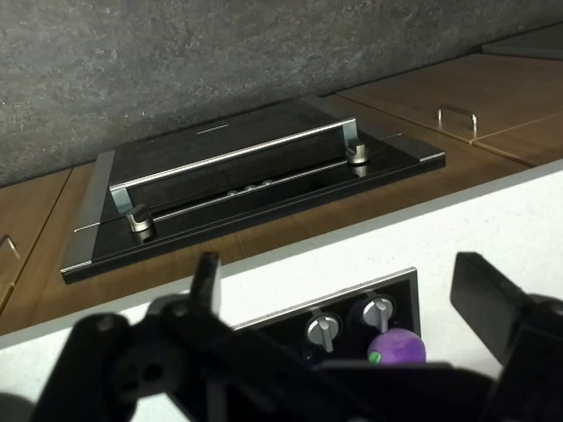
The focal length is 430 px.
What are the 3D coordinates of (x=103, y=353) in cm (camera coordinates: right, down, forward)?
(-4.0, 3.2, 9.5)

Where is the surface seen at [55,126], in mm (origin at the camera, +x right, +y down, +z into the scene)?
(-639, -240, 1175)

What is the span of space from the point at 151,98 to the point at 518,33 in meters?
1.138

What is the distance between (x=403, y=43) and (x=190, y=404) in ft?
4.457

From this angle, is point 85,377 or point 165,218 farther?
point 165,218

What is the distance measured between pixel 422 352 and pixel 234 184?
0.391m

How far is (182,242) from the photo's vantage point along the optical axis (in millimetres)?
616

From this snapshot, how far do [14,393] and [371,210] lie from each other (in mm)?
488

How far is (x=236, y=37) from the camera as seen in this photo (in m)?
1.176

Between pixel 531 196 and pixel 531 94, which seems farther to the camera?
pixel 531 94

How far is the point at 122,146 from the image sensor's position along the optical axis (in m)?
1.159

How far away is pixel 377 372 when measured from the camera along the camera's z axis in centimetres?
9.6

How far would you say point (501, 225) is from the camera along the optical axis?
55.9cm

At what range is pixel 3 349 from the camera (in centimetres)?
45.0

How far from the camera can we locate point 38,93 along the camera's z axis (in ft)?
3.704

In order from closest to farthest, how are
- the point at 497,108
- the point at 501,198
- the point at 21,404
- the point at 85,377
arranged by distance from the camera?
the point at 85,377 < the point at 21,404 < the point at 501,198 < the point at 497,108

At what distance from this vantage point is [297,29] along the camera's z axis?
1204 mm

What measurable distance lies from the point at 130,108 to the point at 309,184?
0.757 metres

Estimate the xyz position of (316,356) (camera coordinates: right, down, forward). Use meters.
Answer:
(0.045, 0.190, 0.565)

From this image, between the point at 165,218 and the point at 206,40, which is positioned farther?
the point at 206,40

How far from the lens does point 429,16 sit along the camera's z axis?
1285mm

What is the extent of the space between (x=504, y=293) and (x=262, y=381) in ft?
0.278

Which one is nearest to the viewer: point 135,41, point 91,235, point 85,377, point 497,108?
point 85,377
